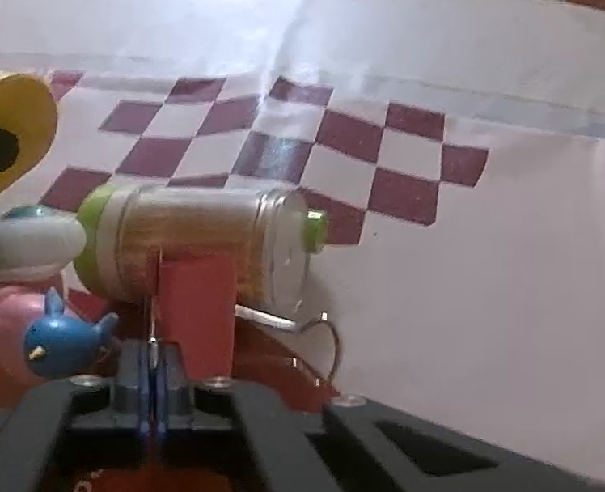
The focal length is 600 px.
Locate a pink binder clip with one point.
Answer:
(193, 303)

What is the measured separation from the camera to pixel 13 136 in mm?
218

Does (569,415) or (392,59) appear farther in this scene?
(392,59)

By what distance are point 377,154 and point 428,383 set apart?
12.9 cm

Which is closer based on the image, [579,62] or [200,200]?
[200,200]

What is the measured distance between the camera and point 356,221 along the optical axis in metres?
0.266

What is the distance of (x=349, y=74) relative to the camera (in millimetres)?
365

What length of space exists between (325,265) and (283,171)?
54 mm

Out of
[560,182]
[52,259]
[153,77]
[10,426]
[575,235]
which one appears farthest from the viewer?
[153,77]

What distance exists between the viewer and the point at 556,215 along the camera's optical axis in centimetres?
27.5

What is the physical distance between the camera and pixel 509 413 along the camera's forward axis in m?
0.204

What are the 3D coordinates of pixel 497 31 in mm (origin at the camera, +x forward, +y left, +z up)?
(414, -152, 152)

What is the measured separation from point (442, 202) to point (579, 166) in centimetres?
9.0

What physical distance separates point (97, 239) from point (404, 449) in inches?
5.80

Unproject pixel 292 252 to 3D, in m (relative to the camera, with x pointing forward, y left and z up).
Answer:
(0.204, 0.003, -0.002)

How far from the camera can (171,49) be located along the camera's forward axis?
389mm

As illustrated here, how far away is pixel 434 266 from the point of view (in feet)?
0.827

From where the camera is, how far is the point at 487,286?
0.244 metres
